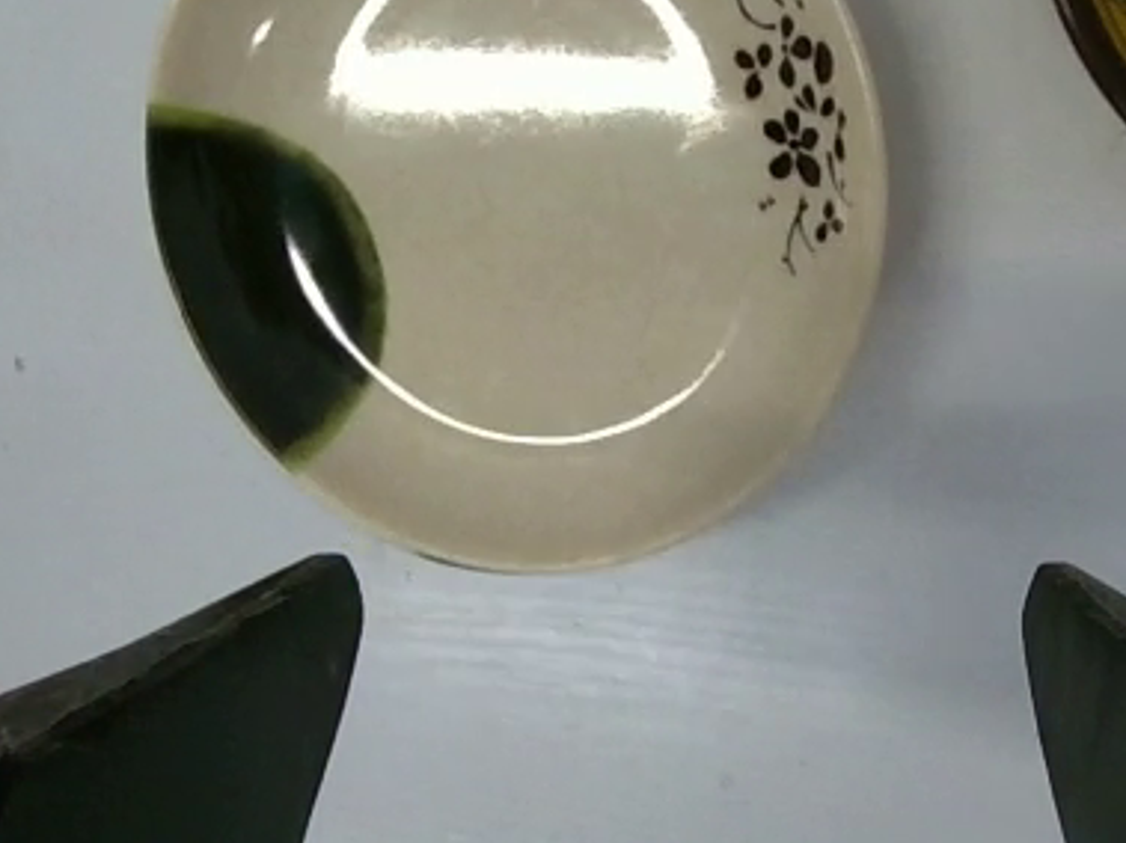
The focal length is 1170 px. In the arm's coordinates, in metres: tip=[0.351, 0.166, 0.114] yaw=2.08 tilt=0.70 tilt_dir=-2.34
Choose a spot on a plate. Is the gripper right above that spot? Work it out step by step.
Plate: at (515, 129)
Going straight down, the gripper lands at: (807, 449)
Offset right in the picture ≈ -0.063 m
Offset up in the picture ≈ 0.063 m
Picture right, in the arm's axes = (cos(yaw), sin(yaw)) = (cos(2.08), sin(2.08)) = (-0.487, 0.873)
Picture up, in the arm's axes = (-sin(yaw), cos(yaw)) = (-0.873, -0.487)
Move = offset right × picture right + offset up × picture up = -0.063 × (-0.487, 0.873) + 0.063 × (-0.873, -0.487) = (-0.024, -0.086) m
Goal = tip + move = (0.351, 0.166) + (-0.024, -0.086) = (0.327, 0.080) m
Length of the move = √((-0.024)² + (-0.086)²) = 0.089 m
Lined up (within 0.02 m)? 0.089 ≥ 0.02, so no
